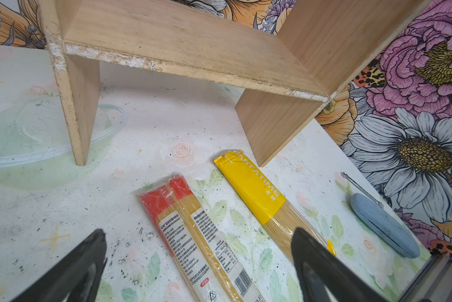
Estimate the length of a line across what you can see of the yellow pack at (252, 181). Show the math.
Physical size ≈ 7.0 cm
Edge pixels: (237, 193), (263, 174)
Size in the image = √((263 − 237)² + (193 − 174)²) = 32 px
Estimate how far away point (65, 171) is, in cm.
31.3
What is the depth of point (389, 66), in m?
0.575
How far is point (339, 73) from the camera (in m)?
0.303
